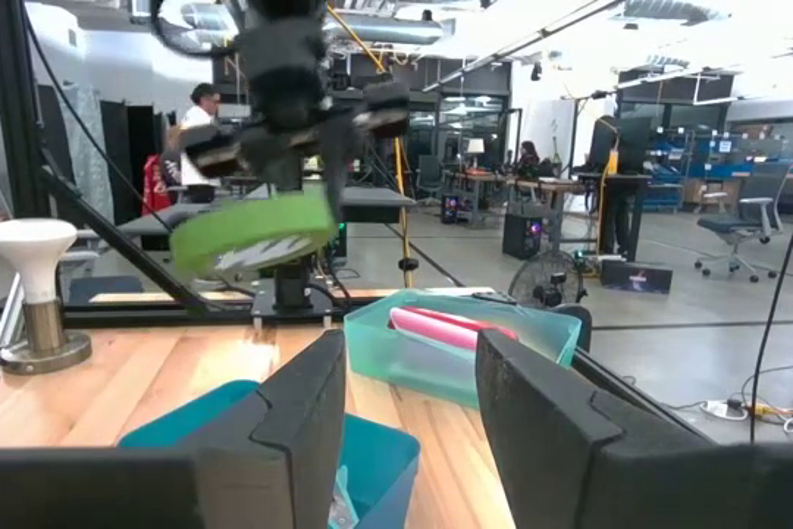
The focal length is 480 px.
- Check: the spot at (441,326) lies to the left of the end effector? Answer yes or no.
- No
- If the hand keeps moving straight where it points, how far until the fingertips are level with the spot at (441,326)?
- Approx. 39.2 centimetres
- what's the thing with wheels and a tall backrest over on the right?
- That's an office chair.
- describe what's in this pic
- A gripper's two dark jaws point at a wooden table with teal bins on it, while another robot arm with a blurry green object by it hangs above, and people and desks fill the workshop behind.
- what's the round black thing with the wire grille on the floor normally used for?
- It's a fan, normally used to blow air around and cool a space.
